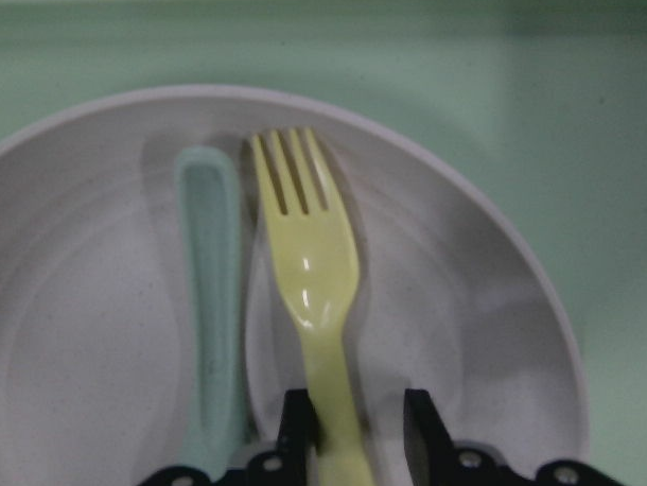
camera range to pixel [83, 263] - 5.7 inches
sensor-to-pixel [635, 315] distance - 6.2 inches
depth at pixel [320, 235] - 5.5 inches
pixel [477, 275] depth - 5.7 inches
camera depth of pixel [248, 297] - 5.8 inches
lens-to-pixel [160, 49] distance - 5.5 inches
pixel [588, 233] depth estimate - 6.0 inches
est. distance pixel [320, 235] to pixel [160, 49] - 2.7 inches
